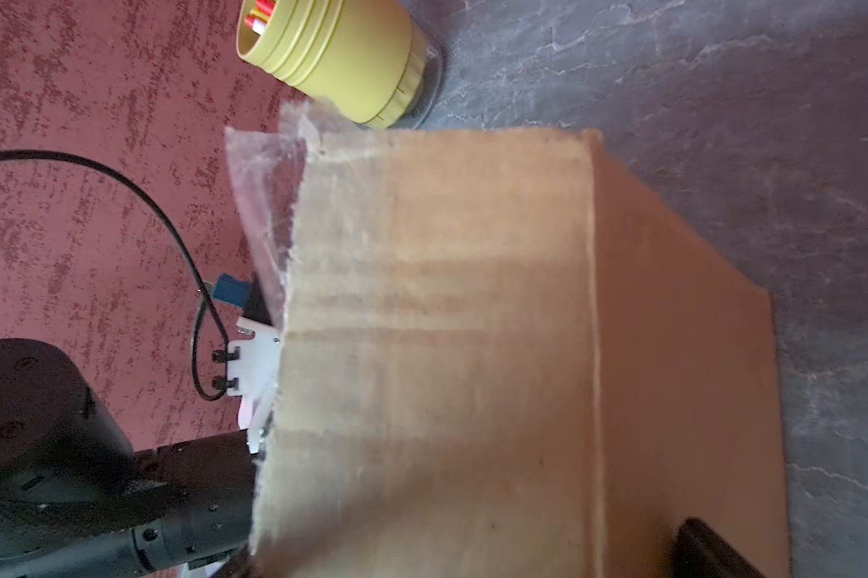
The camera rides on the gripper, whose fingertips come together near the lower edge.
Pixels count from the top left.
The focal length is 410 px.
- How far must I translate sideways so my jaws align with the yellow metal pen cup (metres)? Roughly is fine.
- Close to 0.11 meters to the left.
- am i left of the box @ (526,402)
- yes
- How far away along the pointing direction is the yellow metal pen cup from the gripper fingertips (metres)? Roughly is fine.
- Approximately 0.34 meters.
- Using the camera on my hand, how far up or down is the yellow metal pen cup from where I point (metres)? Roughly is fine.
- 0.12 meters up in the tool frame.
